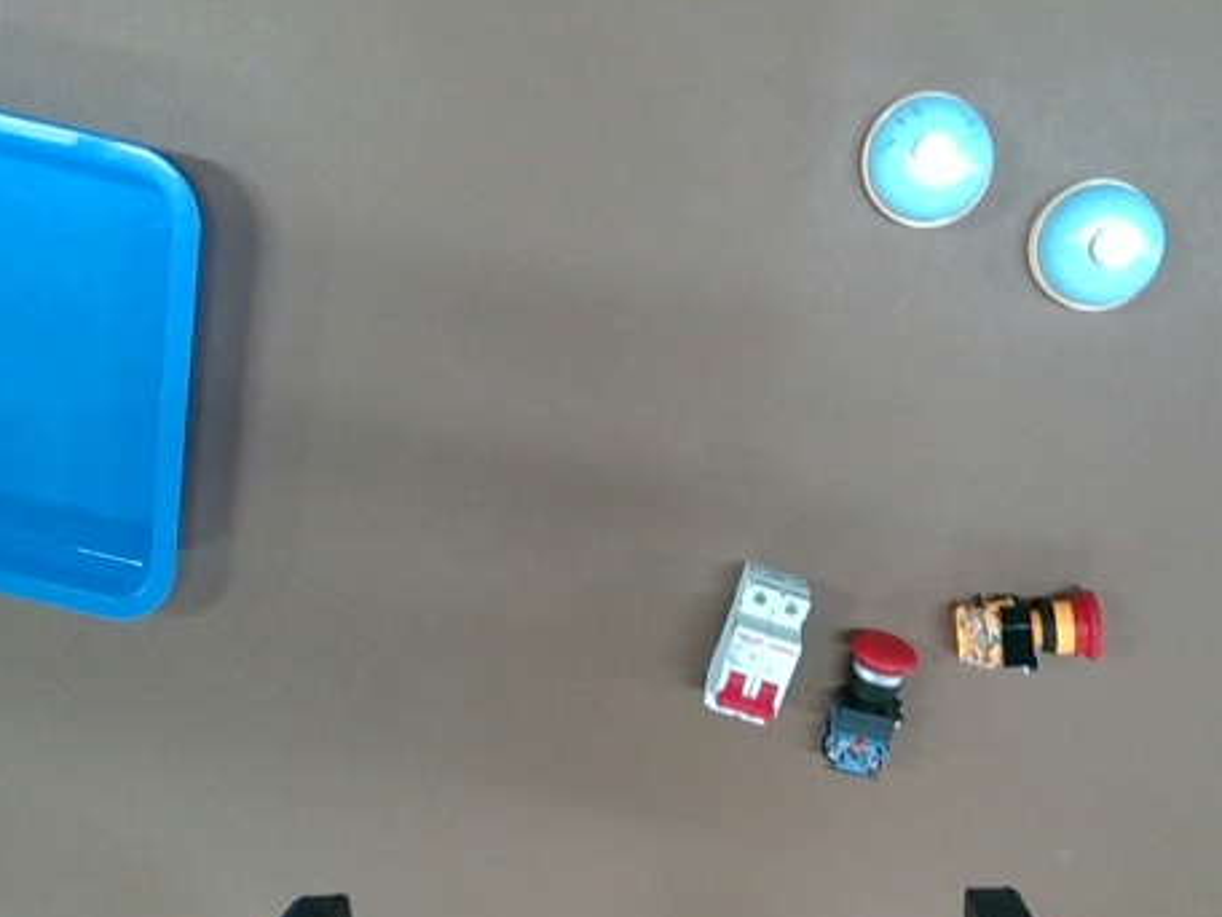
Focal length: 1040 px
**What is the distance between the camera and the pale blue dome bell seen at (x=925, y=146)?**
Approximately 0.483 metres.

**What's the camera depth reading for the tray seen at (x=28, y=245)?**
Approximately 0.561 metres.

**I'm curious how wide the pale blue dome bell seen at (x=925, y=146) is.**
Approximately 0.061 metres.

